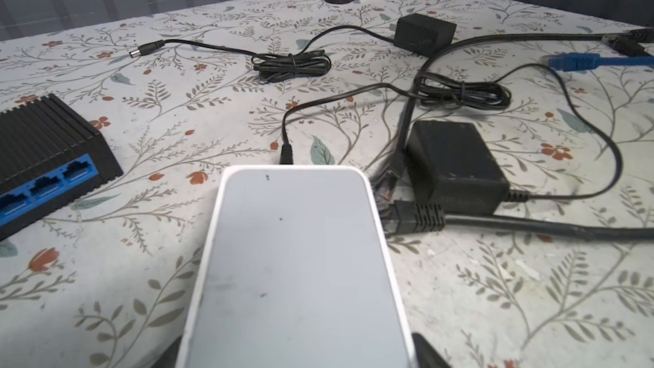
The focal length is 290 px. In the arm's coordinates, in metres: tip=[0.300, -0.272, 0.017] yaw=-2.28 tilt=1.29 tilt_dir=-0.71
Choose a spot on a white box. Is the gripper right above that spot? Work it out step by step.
White box: pixel (287, 269)
Spot straight below the gripper: (295, 354)
Error right in the image ~ -0.003 m
Error up in the image ~ 0.021 m
Image right, in the arm's axes = (cos(yaw), sin(yaw)) = (cos(-2.28), sin(-2.28)) = (-0.651, -0.759)
Image up, in the arm's axes = (-sin(yaw), cos(yaw)) = (0.759, -0.651)
Move = error right * image right + error up * image up = -0.003 * (-0.651, -0.759) + 0.021 * (0.759, -0.651) = (0.018, -0.011) m
New position = tip + move = (0.300, -0.272) + (0.018, -0.011) = (0.318, -0.283) m
Length of the move = sqrt(0.018**2 + (-0.011)**2) = 0.021 m
Lined up (within 0.02 m)? 0.021 >= 0.02, so no
